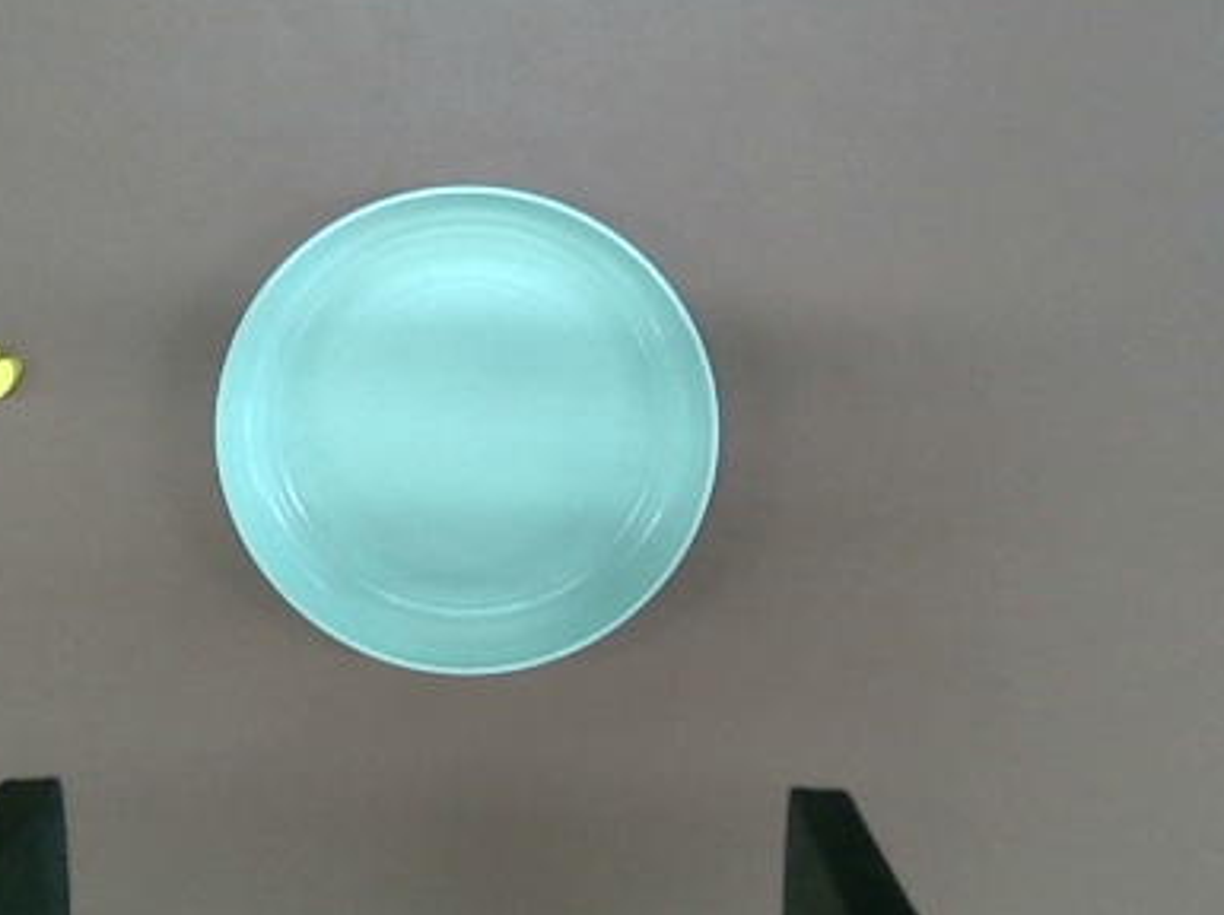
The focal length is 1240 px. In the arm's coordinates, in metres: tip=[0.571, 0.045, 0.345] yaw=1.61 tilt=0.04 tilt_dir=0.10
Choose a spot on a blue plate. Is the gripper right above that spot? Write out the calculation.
Blue plate: pixel (465, 411)
Going straight down, the gripper lands at: (482, 384)
Error right in the picture ≈ -0.007 m
Error up in the picture ≈ -0.012 m
Picture right, in the arm's axes = (cos(yaw), sin(yaw)) = (cos(1.61), sin(1.61)) = (-0.039, 0.999)
Picture up, in the arm's axes = (-sin(yaw), cos(yaw)) = (-0.999, -0.039)
Move = error right × picture right + error up × picture up = -0.007 × (-0.039, 0.999) + (-0.012) × (-0.999, -0.039) = (0.012, -0.007) m
New position = tip + move = (0.571, 0.045) + (0.012, -0.007) = (0.583, 0.038) m
Distance to move = √(0.012² + (-0.007)²) = 0.014 m
Lined up (within 0.02 m)? 0.014 < 0.02, so yes
